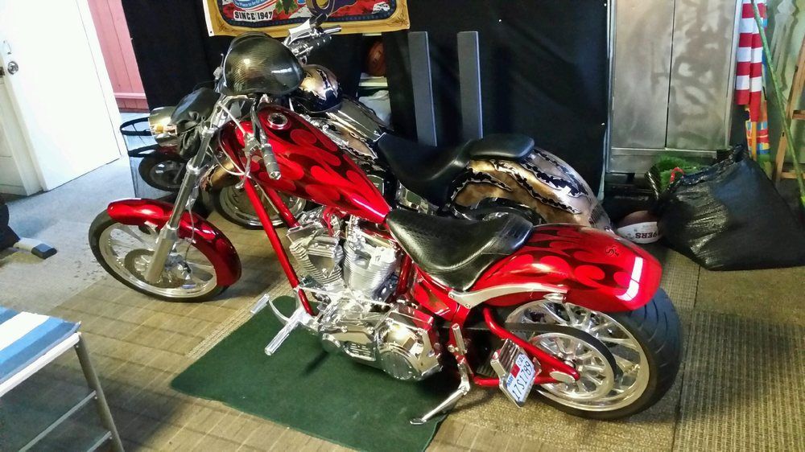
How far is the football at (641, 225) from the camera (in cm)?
260.5
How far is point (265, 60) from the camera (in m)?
1.64
